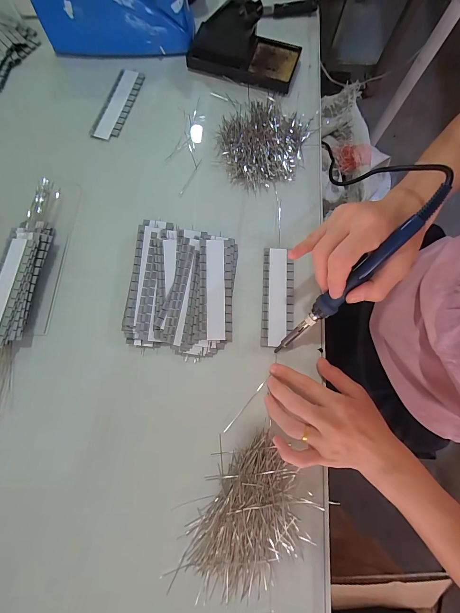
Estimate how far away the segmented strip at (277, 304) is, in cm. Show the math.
Endpoints: (278, 248), (275, 347)
Physical size ≈ 12.3 cm
Apparent size = √((278 - 275)² + (347 - 248)²) = 99 px
Focal length ≈ 290 px
Depth = focal length × physical size / apparent size = 290 × 12.3 / 99 = 36.0 cm
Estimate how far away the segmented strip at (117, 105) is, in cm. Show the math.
Endpoints: (135, 71), (101, 139)
Physical size ≈ 11.2 cm
Apparent size = √((135 - 101)² + (139 - 71)²) = 76 px
Depth = focal length × physical size / apparent size = 290 × 11.2 / 76 = 42.7 cm
